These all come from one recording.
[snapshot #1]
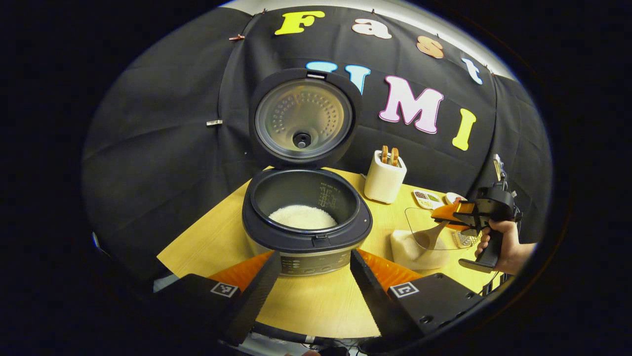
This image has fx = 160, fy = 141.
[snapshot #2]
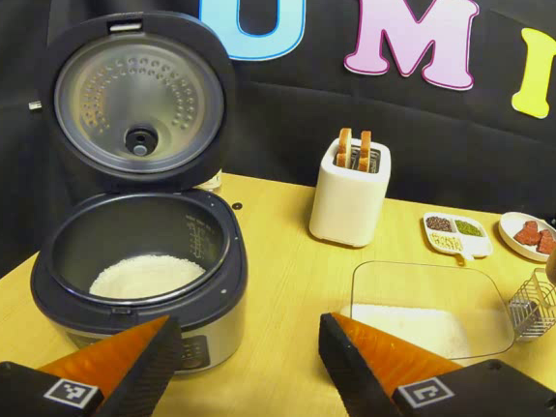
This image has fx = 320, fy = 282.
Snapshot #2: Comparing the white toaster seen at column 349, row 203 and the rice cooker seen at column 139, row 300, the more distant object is the white toaster.
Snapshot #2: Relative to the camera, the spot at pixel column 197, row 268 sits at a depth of 423 millimeters.
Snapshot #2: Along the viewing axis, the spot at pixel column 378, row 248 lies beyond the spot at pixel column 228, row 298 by 314 millimeters.
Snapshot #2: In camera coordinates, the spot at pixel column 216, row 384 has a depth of 305 millimeters.
